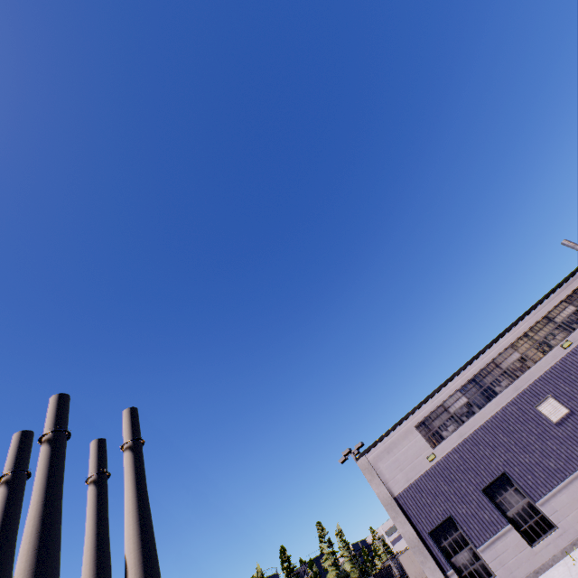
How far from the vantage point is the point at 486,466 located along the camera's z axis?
48.9 feet

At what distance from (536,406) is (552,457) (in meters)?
2.27

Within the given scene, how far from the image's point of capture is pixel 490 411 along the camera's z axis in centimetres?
1584

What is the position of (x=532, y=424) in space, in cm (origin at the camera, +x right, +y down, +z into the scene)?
(1240, 688, 1473)

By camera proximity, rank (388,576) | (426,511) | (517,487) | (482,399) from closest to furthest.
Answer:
1. (517,487)
2. (426,511)
3. (482,399)
4. (388,576)

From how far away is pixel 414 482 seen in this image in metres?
16.2

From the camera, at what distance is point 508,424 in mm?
15227

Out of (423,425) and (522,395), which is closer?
(522,395)

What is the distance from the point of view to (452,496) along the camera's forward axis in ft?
49.4

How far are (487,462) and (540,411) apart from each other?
3.78 metres

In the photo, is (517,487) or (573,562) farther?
(517,487)

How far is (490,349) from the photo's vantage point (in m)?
17.2

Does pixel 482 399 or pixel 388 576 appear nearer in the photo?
pixel 482 399

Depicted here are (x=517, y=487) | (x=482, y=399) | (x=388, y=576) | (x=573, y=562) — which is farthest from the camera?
(x=388, y=576)

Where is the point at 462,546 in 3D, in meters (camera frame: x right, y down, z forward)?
(8.49, 12.59, 14.11)

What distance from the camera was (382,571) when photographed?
62281 millimetres

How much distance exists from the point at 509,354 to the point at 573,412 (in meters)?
3.59

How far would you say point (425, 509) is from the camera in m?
15.4

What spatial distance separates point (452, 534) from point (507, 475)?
4.04m

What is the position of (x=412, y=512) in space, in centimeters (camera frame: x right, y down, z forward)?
(666, 1207, 1561)

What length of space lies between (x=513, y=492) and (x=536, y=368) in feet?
20.9

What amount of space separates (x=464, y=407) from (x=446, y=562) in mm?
7358

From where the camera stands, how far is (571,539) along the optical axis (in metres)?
12.4
